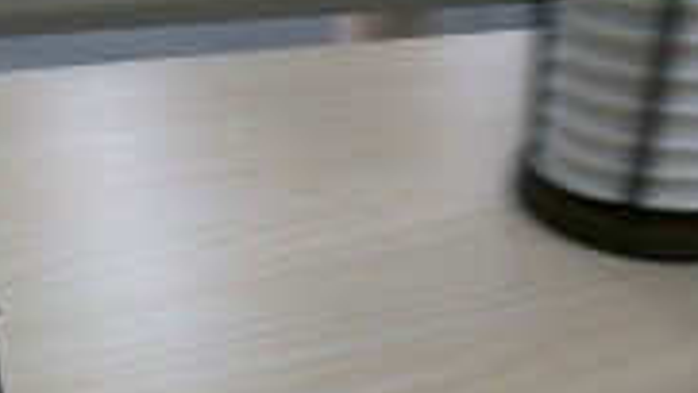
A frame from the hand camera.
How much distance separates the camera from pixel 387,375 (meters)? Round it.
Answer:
~0.25m
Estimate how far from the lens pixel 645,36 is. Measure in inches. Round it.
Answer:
~11in
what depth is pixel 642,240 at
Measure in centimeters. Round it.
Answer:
~31cm
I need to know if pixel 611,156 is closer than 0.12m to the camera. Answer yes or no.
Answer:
no
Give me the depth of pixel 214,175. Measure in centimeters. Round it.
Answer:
~38cm
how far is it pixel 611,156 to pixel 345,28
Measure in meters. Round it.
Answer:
~1.62m
